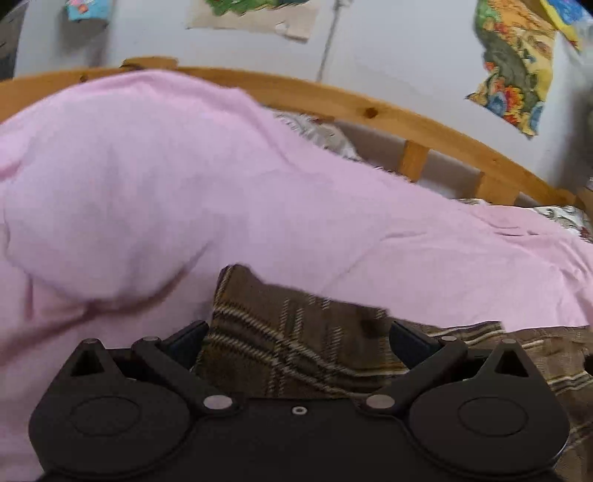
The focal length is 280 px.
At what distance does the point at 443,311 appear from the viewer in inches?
11.22

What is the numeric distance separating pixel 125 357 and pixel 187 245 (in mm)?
137

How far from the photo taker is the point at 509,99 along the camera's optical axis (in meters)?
0.431

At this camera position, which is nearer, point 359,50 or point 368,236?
point 368,236

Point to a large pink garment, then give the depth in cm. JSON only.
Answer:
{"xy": [178, 193], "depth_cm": 22.5}

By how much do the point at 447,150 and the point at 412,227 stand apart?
0.722ft

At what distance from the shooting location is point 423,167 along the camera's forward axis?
19.87 inches

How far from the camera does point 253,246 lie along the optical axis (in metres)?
0.267

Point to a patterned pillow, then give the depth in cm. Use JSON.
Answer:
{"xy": [319, 134], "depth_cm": 44.3}

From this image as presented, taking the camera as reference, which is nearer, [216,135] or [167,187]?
[167,187]

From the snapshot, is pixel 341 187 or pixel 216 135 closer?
pixel 216 135

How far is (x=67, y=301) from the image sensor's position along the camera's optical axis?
0.407 feet

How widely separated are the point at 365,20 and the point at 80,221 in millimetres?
563

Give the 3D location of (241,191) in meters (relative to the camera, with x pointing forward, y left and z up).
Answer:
(0.286, 0.062, 0.067)

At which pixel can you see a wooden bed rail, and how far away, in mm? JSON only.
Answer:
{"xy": [334, 96], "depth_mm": 431}

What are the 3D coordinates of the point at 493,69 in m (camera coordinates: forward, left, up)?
(0.397, -0.430, 0.413)

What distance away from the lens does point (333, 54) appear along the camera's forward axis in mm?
434

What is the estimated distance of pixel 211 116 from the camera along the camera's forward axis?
0.932 ft

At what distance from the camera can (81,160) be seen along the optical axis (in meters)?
0.173

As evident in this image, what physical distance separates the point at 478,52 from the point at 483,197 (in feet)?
1.094

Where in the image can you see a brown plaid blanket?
(289,341)
